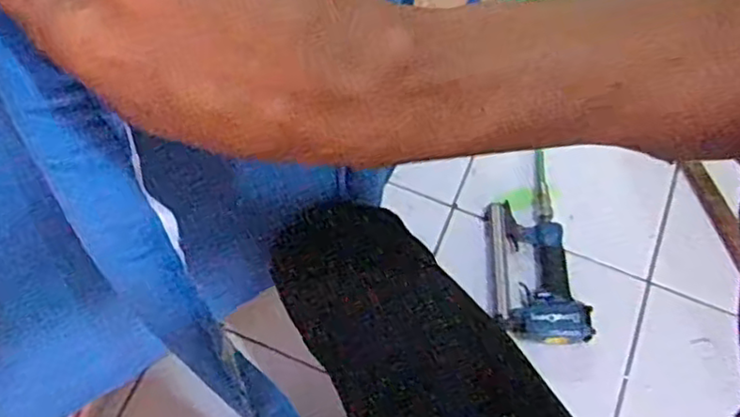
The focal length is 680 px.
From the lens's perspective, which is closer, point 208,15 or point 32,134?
point 208,15

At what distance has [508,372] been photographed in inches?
23.30

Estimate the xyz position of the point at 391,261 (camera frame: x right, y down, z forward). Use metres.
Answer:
(0.020, 0.049, 0.627)

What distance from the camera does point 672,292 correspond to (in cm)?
91.0

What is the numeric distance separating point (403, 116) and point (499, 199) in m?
0.760

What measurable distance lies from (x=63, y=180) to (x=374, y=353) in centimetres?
41.0

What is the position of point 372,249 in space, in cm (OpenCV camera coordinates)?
(0.2, 3.8, 62.8)

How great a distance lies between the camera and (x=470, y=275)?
94.1 centimetres

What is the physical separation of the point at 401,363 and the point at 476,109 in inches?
16.62

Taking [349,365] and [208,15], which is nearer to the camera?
[208,15]

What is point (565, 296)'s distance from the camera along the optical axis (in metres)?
0.909

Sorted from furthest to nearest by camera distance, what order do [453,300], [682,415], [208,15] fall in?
[682,415] → [453,300] → [208,15]

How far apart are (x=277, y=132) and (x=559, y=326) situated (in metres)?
0.727

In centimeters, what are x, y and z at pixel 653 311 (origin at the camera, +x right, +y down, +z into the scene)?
(38.4, 13.9, 91.7)

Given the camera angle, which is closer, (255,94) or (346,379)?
(255,94)

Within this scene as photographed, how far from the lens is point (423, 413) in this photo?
24.16 inches

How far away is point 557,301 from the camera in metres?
0.897

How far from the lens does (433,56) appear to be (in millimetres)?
224

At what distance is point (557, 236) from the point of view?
959 millimetres

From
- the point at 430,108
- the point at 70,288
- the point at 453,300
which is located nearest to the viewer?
the point at 430,108

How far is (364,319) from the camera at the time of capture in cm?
62.6

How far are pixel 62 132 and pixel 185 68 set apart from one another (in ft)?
0.265

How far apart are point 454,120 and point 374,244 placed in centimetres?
40.5
